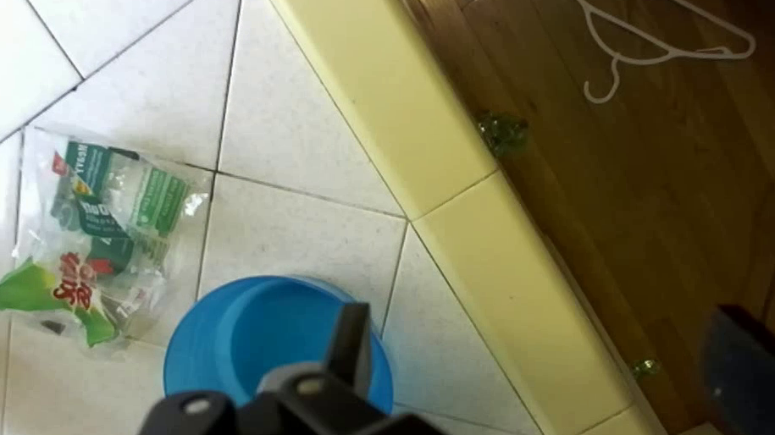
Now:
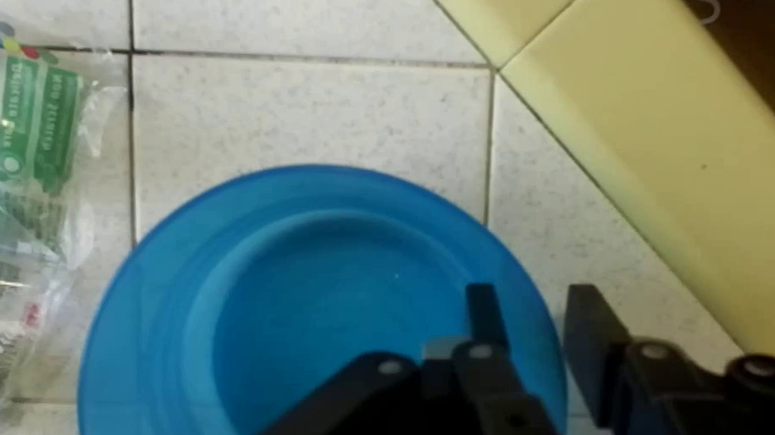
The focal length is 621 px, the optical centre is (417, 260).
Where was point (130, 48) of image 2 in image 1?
[215, 169]
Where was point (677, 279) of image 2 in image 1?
[488, 351]
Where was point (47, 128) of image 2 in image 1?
[166, 205]
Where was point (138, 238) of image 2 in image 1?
[203, 269]
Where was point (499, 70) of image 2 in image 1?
[410, 221]
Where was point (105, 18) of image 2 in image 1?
[204, 152]
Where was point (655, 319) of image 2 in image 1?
[473, 369]
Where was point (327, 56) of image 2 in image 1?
[319, 195]
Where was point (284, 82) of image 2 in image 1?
[293, 204]
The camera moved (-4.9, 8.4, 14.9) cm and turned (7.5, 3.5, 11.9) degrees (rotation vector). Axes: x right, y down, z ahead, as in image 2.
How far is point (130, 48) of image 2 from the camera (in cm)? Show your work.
Same point in image 1: (215, 169)
Lens distortion: small
With the camera's turn undone = (215, 169) rotated by (-7.5, -3.5, -11.9) degrees = (167, 297)
Shift in y = 297 - 48 = 249 px
Pixels from centre = 297 - 260 = 37 px
Depth = (focal length × move down - pixels from centre × move ahead) / shift = (621 × 8.4 - 37 × 14.9) / 249 = (5216.4 - 551.3) / 249 = 4665.1 / 249 = 18.7 cm
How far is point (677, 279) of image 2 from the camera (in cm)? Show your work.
Same point in image 1: (488, 351)
Lens distortion: small
With the camera's turn undone = (488, 351) rotated by (-7.5, -3.5, -11.9) degrees = (477, 422)
Shift in x = 477 - 677 = -200 px
Pixels from centre = 477 - 417 = 60 px
Depth = (focal length × move right - pixels from centre × move ahead) / shift = (621 × (-4.9) - 60 × 14.9) / (-200) = (-3042.9 - 894) / (-200) = -3936.9 / (-200) = 19.7 cm
